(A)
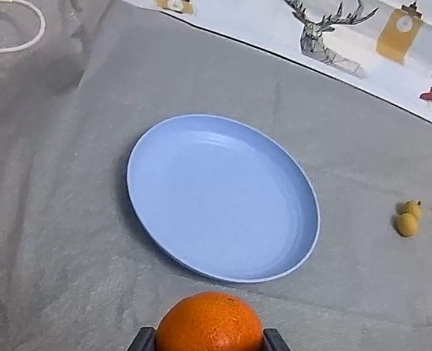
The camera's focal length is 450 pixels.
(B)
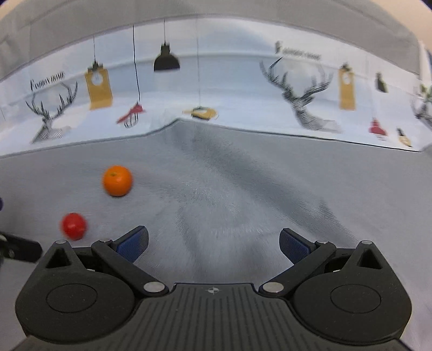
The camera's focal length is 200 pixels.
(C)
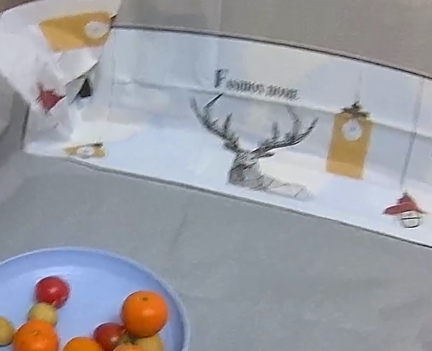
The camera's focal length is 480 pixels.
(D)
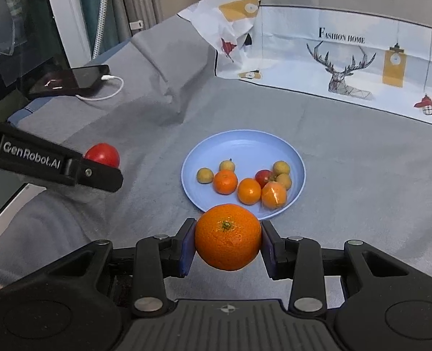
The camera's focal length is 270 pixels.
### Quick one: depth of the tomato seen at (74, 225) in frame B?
0.169 m

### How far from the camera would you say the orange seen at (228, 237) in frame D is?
0.121 m

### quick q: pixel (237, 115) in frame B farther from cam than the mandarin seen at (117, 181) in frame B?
yes

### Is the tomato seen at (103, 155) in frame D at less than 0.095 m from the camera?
no

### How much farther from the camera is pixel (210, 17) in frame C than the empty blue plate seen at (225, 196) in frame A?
0.266 m

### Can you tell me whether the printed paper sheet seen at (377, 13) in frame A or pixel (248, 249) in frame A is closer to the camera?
pixel (248, 249) in frame A

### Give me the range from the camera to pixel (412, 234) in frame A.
0.508 m

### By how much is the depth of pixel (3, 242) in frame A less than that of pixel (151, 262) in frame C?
0.201 m

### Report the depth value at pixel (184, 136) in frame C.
0.755 m

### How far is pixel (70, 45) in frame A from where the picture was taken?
0.404 m

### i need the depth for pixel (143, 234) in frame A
0.394 m

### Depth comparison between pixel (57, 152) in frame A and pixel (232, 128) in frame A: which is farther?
pixel (232, 128) in frame A

